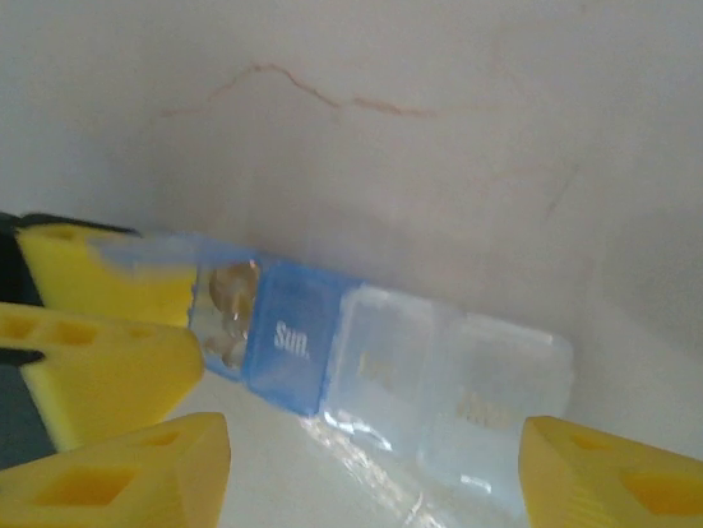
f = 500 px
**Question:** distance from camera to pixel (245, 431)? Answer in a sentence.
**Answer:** From the viewpoint of this photo, pixel (245, 431) is 18.0 cm away.

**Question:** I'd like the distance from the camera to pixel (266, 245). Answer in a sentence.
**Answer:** The scene depth at pixel (266, 245) is 17.4 cm.

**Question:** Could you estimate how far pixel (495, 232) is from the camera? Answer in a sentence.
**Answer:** The depth of pixel (495, 232) is 13.2 cm.

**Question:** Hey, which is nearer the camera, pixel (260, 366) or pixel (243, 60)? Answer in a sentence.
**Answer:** Of pixel (243, 60) and pixel (260, 366), the one nearer the lens is pixel (260, 366).

